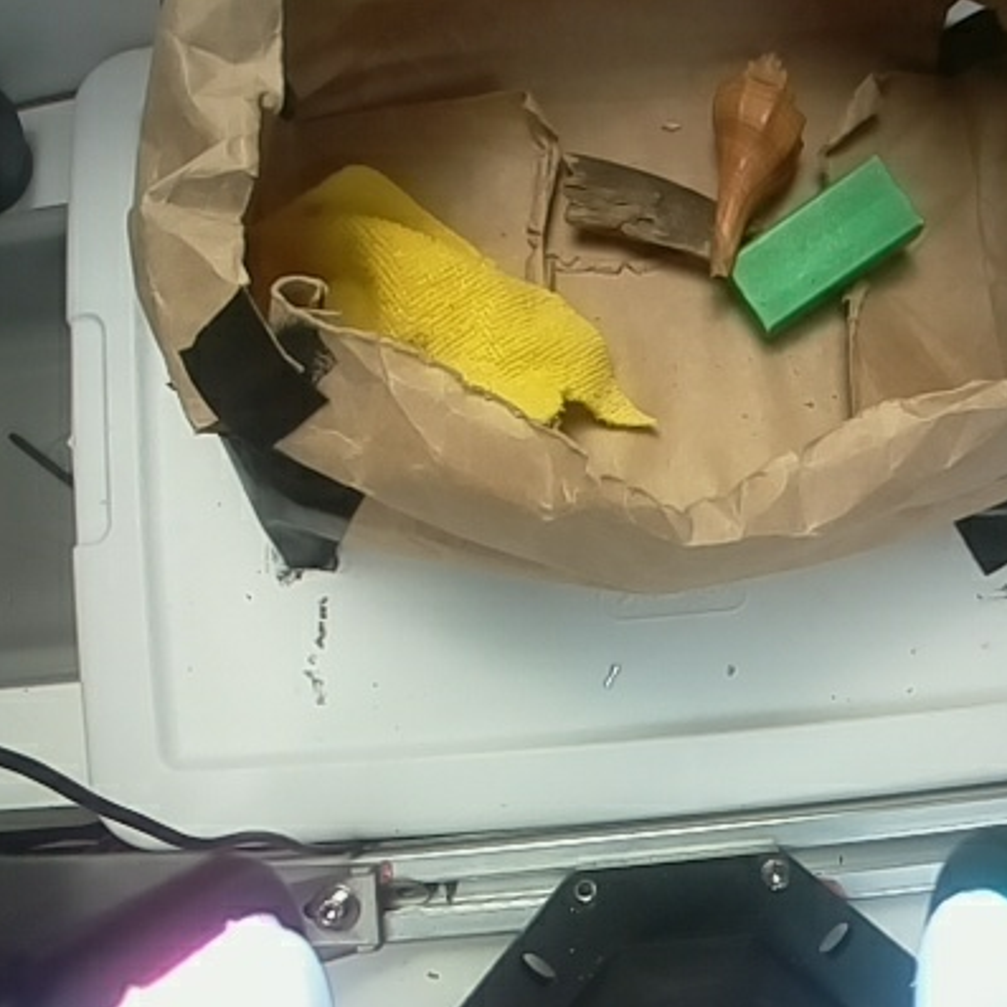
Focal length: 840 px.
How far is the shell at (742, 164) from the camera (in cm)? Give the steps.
Physical span ≈ 2.5 cm
Edge pixels: (715, 164), (791, 165)
Span in pixels = √((791 − 715)² + (165 − 164)²) = 76 px
Depth = focal length × physical span / span in pixels = 840 × 2.5 / 76 = 27.6 cm
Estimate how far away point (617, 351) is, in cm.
28.3
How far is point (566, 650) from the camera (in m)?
0.276
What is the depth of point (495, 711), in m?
0.276
